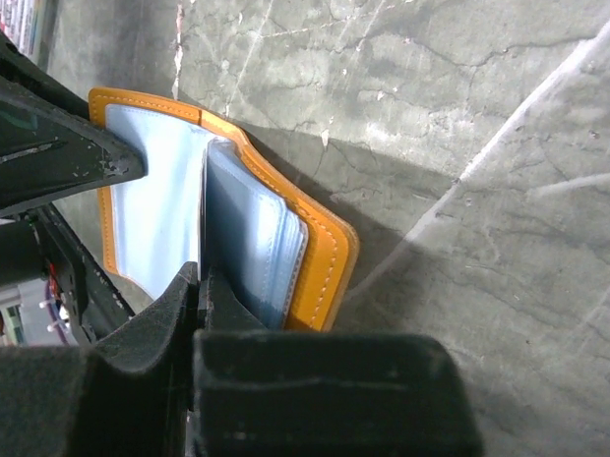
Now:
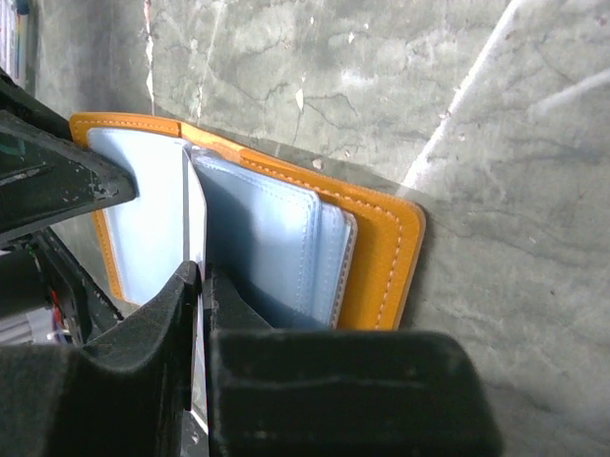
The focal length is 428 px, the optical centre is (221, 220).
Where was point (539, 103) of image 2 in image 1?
[537, 189]
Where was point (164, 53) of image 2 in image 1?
[194, 65]
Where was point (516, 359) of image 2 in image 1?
[490, 389]
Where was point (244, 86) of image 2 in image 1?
[272, 115]
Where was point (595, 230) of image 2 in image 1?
[568, 299]
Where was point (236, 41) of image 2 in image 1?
[269, 72]
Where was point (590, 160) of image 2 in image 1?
[572, 243]
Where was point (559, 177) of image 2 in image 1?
[545, 251]
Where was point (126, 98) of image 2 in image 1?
hidden
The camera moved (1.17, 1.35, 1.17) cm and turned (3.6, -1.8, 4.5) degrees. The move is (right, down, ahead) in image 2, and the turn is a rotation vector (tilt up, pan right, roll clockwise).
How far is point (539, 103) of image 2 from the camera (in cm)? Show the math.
Match in image 1: (537, 189)
Lens distortion: small
Without the rotation = (537, 189) rotated by (-3.6, 1.8, -4.5) degrees = (554, 190)
Shift in y = 190 - 103 = 87 px
Pixels from centre = 190 - 220 = -30 px
Depth = (focal length * move down - pixels from centre * move ahead) / shift = (428 * 1.35 - (-30) * 1.17) / 87 = (577.8 - (-35.1)) / 87 = 612.9 / 87 = 7.0 cm
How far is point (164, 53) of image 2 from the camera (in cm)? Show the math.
Match in image 1: (194, 65)
Lens distortion: small
Without the rotation = (194, 65) rotated by (-3.6, 1.8, -4.5) degrees = (197, 97)
Shift in y = 97 - 53 = 44 px
Pixels from centre = 97 - 220 = -123 px
Depth = (focal length * move down - pixels from centre * move ahead) / shift = (428 * 1.35 - (-123) * 1.17) / 44 = (577.8 - (-143.91)) / 44 = 721.71 / 44 = 16.4 cm
